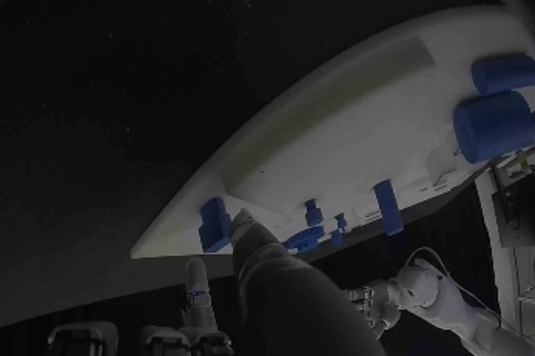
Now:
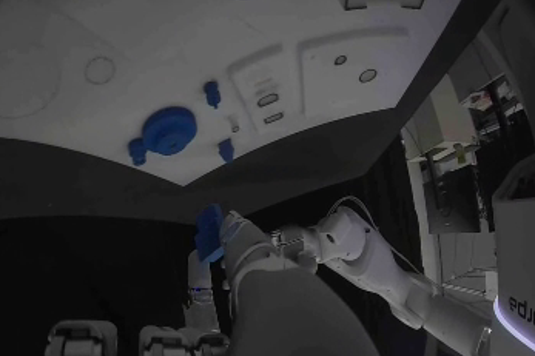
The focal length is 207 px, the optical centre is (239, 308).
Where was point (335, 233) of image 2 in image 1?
[414, 289]
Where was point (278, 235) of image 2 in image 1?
[368, 290]
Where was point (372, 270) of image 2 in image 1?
[444, 311]
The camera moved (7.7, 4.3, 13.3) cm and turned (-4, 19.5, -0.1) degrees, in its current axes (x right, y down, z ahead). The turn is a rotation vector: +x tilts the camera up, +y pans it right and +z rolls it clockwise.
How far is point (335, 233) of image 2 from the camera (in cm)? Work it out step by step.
Match in image 1: (414, 289)
Lens distortion: too large to triangulate
Estimated depth ≈ 34.7 cm
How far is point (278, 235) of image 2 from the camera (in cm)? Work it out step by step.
Match in image 1: (368, 290)
Lens distortion: too large to triangulate
Estimated depth ≈ 38.9 cm
